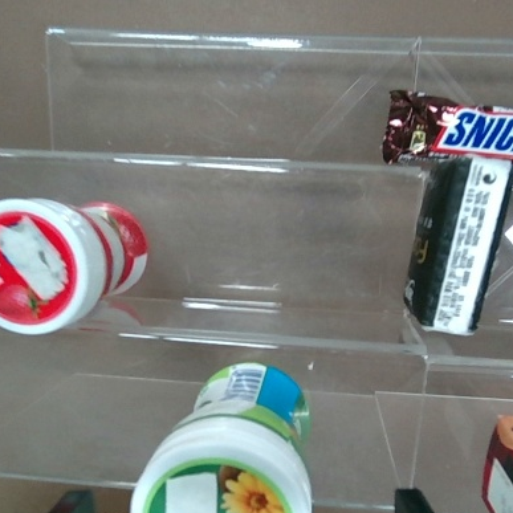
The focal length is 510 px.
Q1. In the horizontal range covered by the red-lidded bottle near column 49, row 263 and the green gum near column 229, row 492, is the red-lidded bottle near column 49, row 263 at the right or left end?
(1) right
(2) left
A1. (2)

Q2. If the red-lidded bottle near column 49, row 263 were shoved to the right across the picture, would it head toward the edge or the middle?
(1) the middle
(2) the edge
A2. (1)

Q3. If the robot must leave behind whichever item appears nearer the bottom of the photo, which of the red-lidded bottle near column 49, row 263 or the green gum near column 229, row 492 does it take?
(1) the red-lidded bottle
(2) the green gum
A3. (1)

